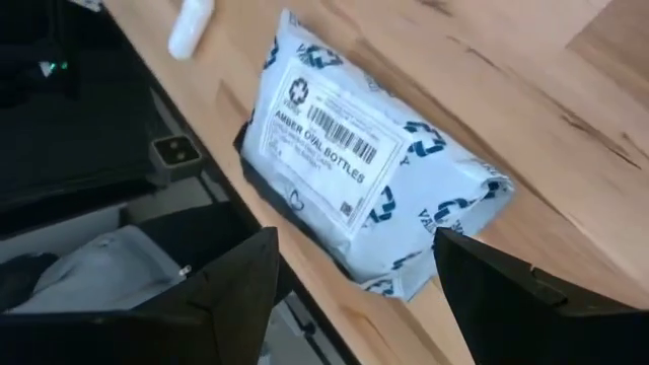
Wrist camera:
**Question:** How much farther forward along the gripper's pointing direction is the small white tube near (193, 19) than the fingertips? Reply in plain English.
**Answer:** 0.242 m along the approach axis.

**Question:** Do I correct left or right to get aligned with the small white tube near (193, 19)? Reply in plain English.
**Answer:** Left.

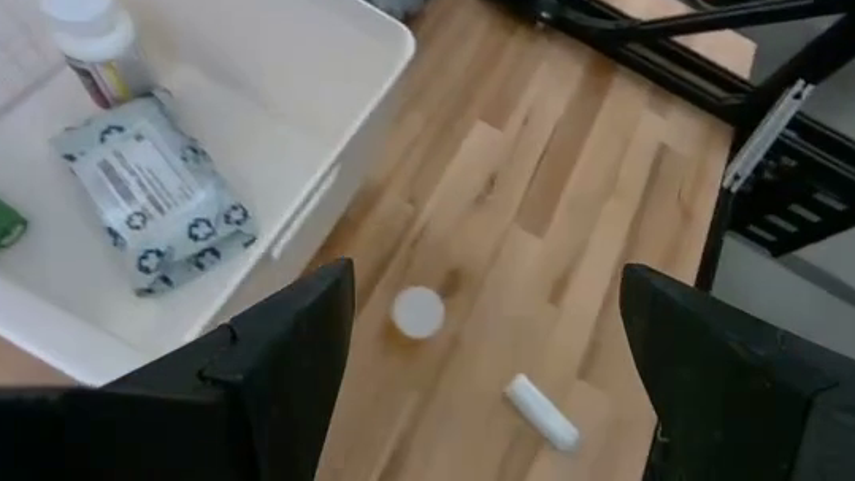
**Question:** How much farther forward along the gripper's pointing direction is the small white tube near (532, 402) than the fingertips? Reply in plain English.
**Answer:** 0.293 m along the approach axis.

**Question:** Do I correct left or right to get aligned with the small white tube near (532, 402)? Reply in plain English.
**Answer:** Right.

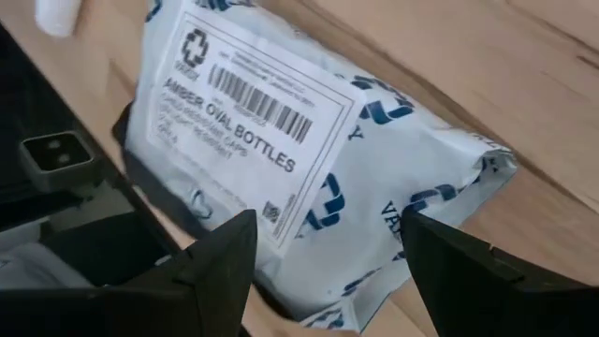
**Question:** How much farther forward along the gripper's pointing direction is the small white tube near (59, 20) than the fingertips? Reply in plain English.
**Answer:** 0.168 m along the approach axis.

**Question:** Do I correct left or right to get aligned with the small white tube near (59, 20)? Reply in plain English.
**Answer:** Left.

